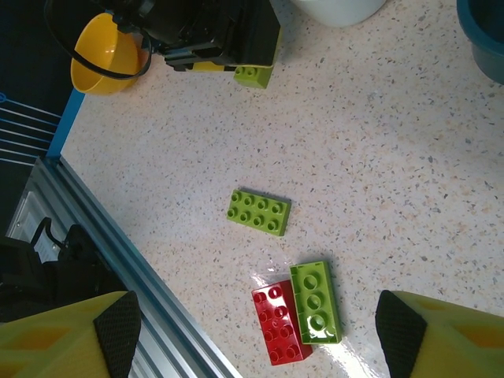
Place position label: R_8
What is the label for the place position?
R_8
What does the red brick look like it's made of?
Shiny plastic
how far is the metal rail located at (118, 260) in front of gripper along the direction its pointing
[centimeters] Number only.
26.7
hmm, the upturned green lego located at (316, 302)... left of my hand or right?
right
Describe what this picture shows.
A speckled tabletop with toy building bricks and some cups on it, seen from a gripper's camera, with a black robotic device reaching in from the top.
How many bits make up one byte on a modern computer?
Eight
